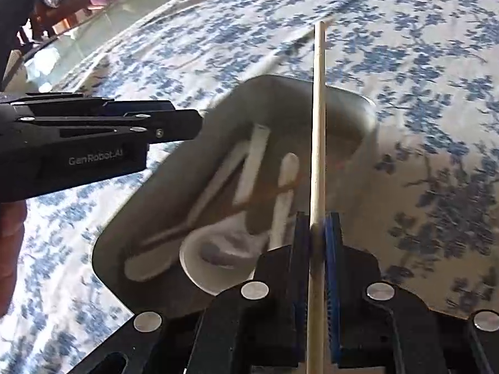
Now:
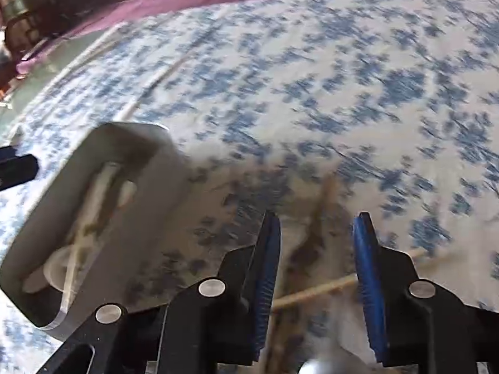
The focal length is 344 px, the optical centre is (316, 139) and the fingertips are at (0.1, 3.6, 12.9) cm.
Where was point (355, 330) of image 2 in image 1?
out of view
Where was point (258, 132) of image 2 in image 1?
[446, 126]
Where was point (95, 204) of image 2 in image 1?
[249, 175]
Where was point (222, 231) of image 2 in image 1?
[425, 235]
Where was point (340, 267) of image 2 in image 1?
out of view
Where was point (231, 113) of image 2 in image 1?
[409, 98]
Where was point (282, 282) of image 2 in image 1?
out of view
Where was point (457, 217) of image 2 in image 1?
out of view
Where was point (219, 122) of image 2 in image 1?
[396, 105]
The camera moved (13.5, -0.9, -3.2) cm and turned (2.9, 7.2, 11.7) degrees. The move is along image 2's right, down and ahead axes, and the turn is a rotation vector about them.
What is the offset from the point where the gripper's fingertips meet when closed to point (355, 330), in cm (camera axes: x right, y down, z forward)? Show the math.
Same point in image 1: out of view, so can't triangulate
Estimated depth ~ 19.1 cm
Right of the camera ~ 2.4 cm
Down from the camera ~ 11.9 cm
From the fingertips = (right, down, depth) - fingertips = (2.4, 11.9, 19.1) - (0.1, 3.6, 12.9) = (2.3, 8.3, 6.2) cm
Would the fingertips close on that exact spot? no
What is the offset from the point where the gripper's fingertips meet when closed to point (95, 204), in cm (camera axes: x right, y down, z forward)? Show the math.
Same point in image 1: (249, 175)
Lens distortion: too large to triangulate
Estimated depth ~ 27.4 cm
Right of the camera ~ -21.0 cm
Down from the camera ~ 6.2 cm
From the fingertips = (right, down, depth) - fingertips = (-21.0, 6.2, 27.4) - (0.1, 3.6, 12.9) = (-21.1, 2.6, 14.5) cm
Would the fingertips close on that exact spot? no
